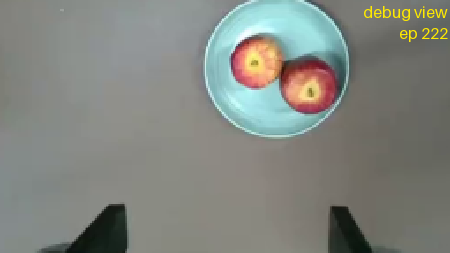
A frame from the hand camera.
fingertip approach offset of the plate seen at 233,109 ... 14.0 in
